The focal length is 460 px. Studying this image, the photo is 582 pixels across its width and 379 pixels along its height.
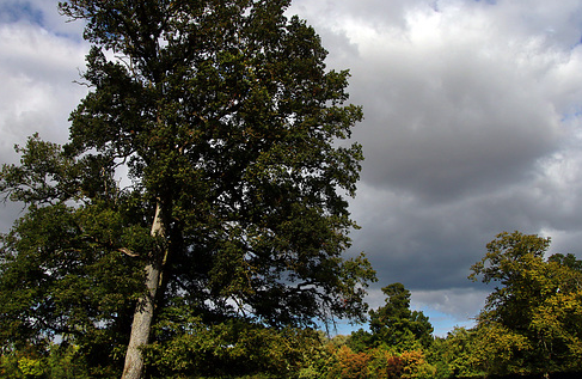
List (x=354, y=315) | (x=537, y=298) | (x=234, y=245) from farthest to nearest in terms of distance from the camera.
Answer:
(x=537, y=298) → (x=354, y=315) → (x=234, y=245)

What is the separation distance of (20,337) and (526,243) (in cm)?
3926

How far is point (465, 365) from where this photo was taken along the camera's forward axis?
7787cm

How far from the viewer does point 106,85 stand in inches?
903

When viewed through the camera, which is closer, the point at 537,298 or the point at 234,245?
the point at 234,245

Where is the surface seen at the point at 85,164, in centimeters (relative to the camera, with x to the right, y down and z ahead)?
(-1015, -127, 2322)

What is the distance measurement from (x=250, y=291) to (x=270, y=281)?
2.06m

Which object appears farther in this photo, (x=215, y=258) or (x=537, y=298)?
(x=537, y=298)

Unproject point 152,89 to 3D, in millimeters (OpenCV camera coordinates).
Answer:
(-6390, -4660, 21333)

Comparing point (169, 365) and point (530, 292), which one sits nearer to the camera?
point (169, 365)

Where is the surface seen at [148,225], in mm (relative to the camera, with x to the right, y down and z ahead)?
(-7085, 1764, 23402)

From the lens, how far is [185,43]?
76.3ft

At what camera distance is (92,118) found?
2252 cm

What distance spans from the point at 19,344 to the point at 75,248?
4.74 m

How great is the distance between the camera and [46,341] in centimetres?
2152

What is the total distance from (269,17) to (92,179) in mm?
11903

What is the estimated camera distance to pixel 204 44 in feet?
76.0

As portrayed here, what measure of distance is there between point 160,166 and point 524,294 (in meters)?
34.7

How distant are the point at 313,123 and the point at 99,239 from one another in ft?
36.2

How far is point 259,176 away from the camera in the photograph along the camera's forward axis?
2028 cm

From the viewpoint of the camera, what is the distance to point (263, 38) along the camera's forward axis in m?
22.6

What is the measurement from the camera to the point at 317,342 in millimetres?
21731

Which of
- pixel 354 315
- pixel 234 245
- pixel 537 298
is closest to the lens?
pixel 234 245
